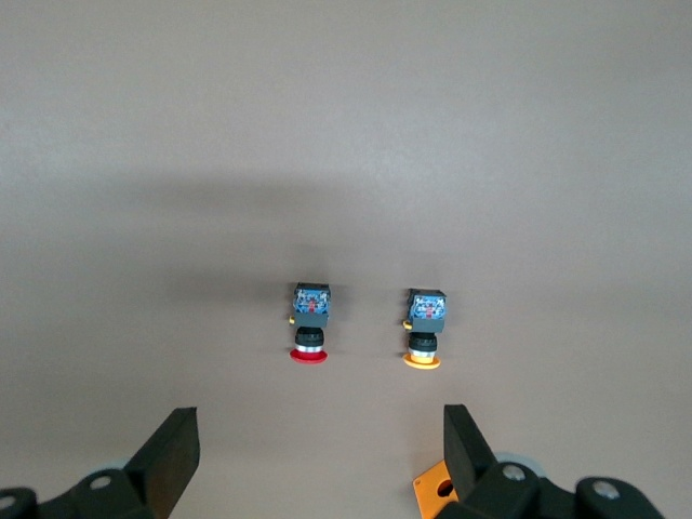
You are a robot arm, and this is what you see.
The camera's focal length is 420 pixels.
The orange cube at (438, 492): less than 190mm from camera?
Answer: No.
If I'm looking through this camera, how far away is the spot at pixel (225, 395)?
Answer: 453mm.
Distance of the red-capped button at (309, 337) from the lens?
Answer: 414mm.
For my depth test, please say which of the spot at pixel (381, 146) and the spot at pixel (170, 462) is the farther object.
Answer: The spot at pixel (381, 146).
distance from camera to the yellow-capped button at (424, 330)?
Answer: 416mm.
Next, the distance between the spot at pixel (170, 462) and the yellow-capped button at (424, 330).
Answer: 318mm.
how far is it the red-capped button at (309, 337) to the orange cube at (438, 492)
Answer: 221mm.
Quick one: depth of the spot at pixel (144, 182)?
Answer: 404mm.
